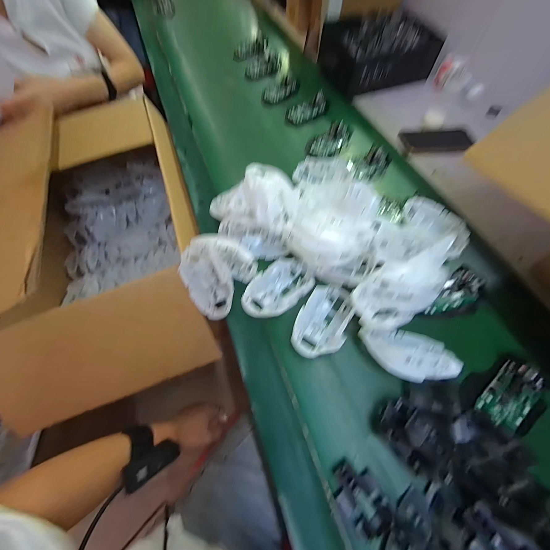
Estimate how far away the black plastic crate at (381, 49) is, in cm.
61.3
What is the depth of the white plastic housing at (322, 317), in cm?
34.6
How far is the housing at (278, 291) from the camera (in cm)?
36.5
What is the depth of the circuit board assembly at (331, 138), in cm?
51.9
